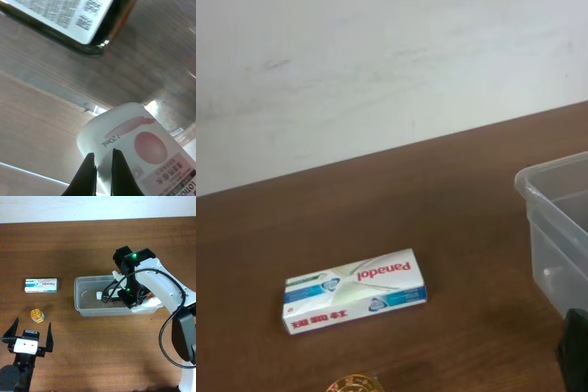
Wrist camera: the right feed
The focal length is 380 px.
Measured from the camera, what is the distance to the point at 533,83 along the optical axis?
0.633 metres

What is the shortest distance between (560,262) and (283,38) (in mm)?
473

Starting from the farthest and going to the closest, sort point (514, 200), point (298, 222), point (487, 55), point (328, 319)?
1. point (487, 55)
2. point (298, 222)
3. point (514, 200)
4. point (328, 319)

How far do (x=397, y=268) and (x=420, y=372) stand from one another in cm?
9.1

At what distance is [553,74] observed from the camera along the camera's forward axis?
631 millimetres

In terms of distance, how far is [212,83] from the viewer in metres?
0.554

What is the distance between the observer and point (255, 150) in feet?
2.000

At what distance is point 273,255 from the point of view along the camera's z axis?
0.441m

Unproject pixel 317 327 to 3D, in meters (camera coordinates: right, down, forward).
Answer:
(-0.065, 0.113, 0.326)

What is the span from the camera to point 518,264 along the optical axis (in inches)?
13.86

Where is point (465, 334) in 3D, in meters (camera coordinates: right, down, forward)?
(0.057, 0.108, 0.296)

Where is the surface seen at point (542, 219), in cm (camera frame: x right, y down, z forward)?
(10.3, 1.6, 26.3)

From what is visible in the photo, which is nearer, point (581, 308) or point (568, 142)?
point (581, 308)

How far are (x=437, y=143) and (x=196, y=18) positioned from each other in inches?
15.55

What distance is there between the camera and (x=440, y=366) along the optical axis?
10.87 inches

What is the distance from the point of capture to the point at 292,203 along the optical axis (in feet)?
1.783

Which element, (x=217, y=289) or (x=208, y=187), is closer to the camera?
(x=217, y=289)

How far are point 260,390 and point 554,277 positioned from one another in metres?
0.239

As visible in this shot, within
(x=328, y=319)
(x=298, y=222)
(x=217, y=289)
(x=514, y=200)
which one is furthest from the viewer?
(x=298, y=222)

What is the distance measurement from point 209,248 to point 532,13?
572mm

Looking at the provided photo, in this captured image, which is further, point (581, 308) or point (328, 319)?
point (328, 319)

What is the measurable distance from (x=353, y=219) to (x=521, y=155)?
0.249 m

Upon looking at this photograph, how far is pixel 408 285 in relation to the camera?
0.321 metres
